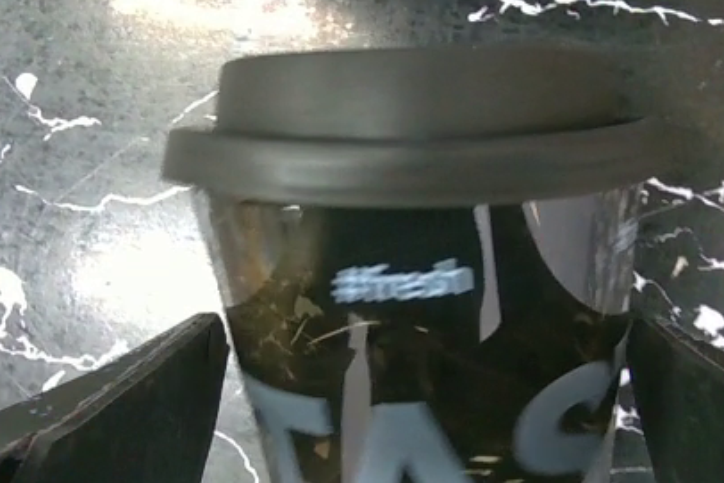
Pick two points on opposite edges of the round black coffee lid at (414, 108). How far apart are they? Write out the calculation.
Real span: about 2.2 cm
Opposite edges: (412, 49), (418, 206)
Apparent span = sqrt((418 - 412)^2 + (206 - 49)^2) = 157 px
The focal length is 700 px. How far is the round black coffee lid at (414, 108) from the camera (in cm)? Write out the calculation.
Depth = focal length * real span / apparent span = 700 * 2.2 / 157 = 9.8 cm
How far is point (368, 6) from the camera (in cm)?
18.0
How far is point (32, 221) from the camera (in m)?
0.188
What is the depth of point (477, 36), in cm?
17.8
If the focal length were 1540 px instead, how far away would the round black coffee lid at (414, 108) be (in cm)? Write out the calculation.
Depth = focal length * real span / apparent span = 1540 * 2.2 / 157 = 21.6 cm
